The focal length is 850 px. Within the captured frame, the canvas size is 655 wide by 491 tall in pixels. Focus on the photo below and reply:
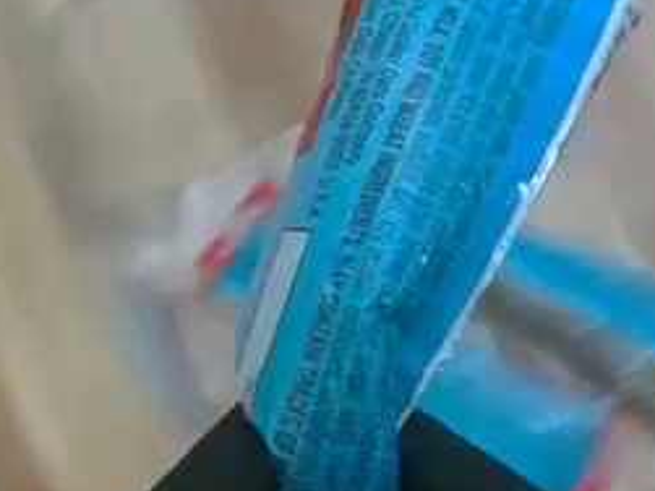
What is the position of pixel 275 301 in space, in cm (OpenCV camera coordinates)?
(-0.6, 0.6, 9.0)

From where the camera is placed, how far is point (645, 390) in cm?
23.7

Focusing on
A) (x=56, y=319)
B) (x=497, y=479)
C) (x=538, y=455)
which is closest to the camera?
(x=497, y=479)

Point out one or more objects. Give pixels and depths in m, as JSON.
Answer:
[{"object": "bright blue granola bar", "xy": [447, 147], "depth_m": 0.084}]

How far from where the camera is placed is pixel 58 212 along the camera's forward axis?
25.8cm

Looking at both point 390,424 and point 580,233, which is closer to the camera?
point 390,424

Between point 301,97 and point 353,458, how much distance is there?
0.652 ft

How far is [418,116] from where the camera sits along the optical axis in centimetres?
8.4

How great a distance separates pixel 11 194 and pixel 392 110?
203 millimetres

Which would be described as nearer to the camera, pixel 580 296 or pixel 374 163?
pixel 374 163

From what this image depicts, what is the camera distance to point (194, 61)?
27.3 cm

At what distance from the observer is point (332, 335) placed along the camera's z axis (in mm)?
85

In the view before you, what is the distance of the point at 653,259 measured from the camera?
0.862ft

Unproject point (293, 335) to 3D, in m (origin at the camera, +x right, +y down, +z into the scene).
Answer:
(-0.004, 0.009, 0.087)

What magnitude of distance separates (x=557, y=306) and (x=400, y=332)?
0.163 meters

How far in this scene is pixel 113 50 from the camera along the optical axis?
273 mm

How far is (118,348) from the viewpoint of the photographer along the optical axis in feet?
0.818

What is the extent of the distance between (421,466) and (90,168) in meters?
0.202
